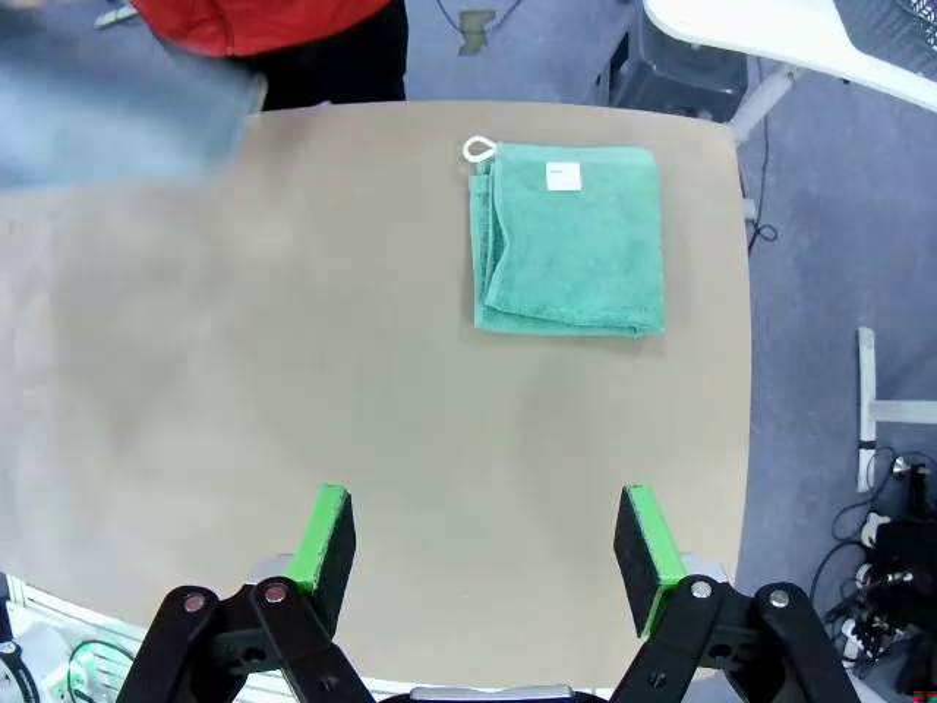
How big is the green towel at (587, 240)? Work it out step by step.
Physical size ≈ 17.7 cm
Edge pixels: (472, 240), (661, 240)
Size in the image = 661 − 472 = 189 px
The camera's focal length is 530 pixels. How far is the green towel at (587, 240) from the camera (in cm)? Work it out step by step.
Distance from the camera = focal length × physical size / size in the image = 530 × 17.7 / 189 = 49.6 cm
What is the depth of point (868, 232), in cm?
135.9
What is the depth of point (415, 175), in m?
0.507
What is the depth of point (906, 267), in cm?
134.5
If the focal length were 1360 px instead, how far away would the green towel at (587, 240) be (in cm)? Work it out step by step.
Distance from the camera = focal length × physical size / size in the image = 1360 × 17.7 / 189 = 127.4 cm
